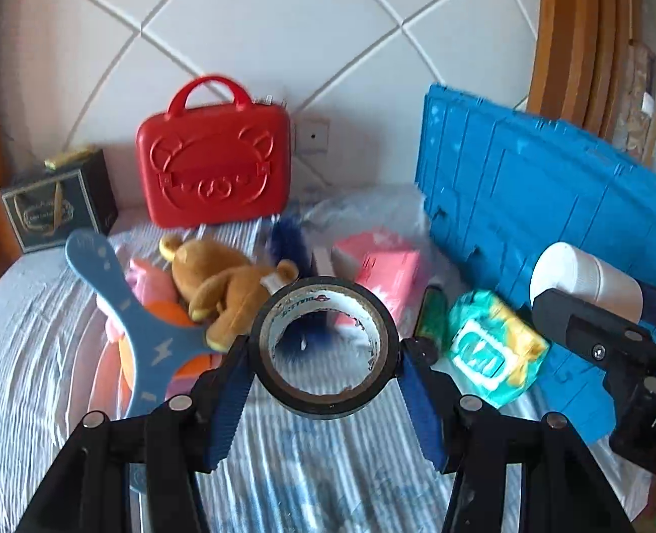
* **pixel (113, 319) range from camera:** 279 millimetres
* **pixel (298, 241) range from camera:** 522 millimetres
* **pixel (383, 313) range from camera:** 115 millimetres
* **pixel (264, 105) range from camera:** 483 millimetres
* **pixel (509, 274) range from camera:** 328 millimetres
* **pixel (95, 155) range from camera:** 478 millimetres
